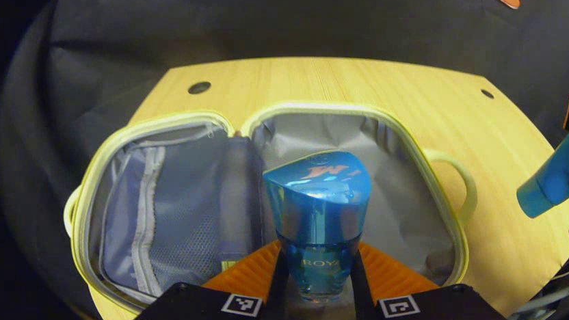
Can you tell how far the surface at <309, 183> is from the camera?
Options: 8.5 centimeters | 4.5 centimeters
8.5 centimeters
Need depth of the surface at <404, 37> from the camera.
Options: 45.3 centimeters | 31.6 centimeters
45.3 centimeters
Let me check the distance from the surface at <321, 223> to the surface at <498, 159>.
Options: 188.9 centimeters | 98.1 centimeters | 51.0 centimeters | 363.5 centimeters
51.0 centimeters
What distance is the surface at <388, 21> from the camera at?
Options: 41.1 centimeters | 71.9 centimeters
41.1 centimeters
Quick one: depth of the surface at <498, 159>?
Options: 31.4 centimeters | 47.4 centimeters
31.4 centimeters
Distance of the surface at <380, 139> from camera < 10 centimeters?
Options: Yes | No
No
